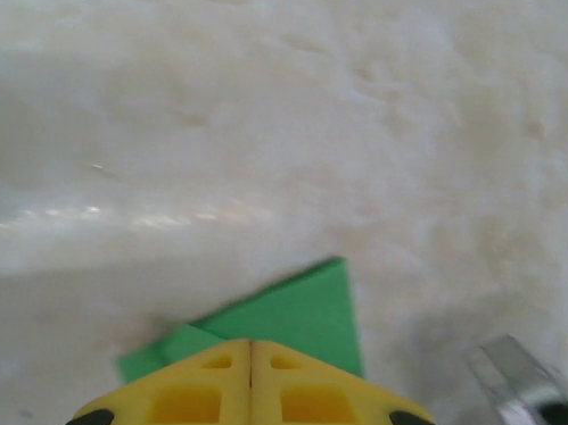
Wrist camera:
camera-to-point (541,166) distance ... 296mm.
camera proximity point (155,147) vs point (351,424) ... Point (351,424).
distance between point (541,166) and point (351,424) ... 285mm.
